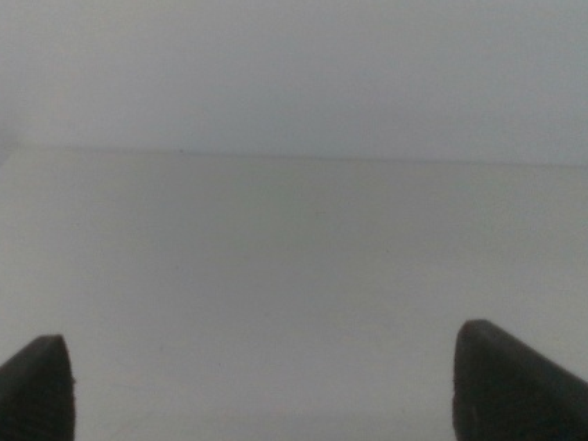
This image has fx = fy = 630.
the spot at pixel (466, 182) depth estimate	0.617 meters
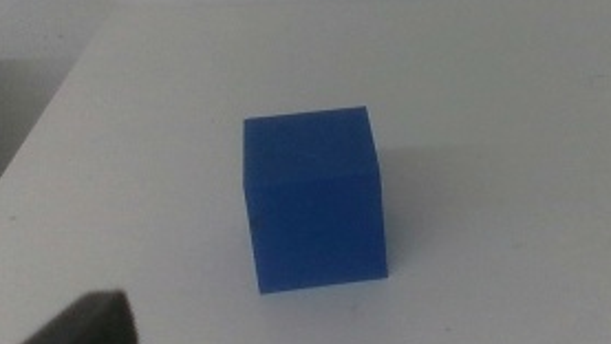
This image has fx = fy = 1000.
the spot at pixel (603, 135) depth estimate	0.462 meters
